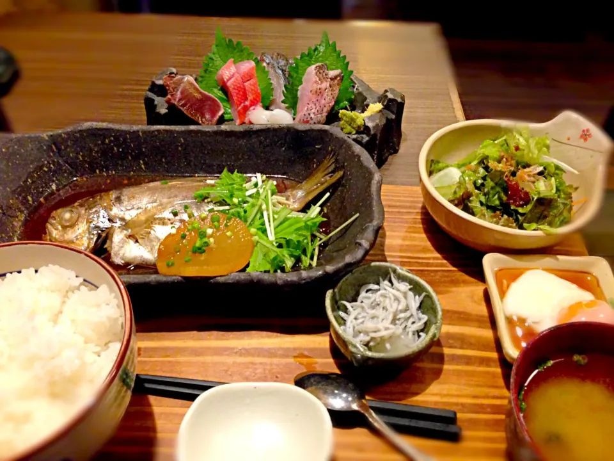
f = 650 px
Prompt: How far into the scene is the soft poached egg at column 542, row 298, counting from the camera?
(a) 818 mm (b) 409 mm (c) 205 mm
Response: b

Prompt: How far off is the sashimi slice at column 240, row 87 from whoever took this picture?
(a) 811 mm (b) 570 mm (c) 1155 mm
Response: b

Prompt: Would the dark stone sashimi plate at column 365, row 96 be farther from the viewpoint than the small ceramic bowl at column 352, row 294?
(a) No (b) Yes
Response: b

Prompt: What is the depth value of the black chopstick at column 383, row 410?
(a) 3608 mm (b) 378 mm (c) 1701 mm (d) 802 mm
Response: b

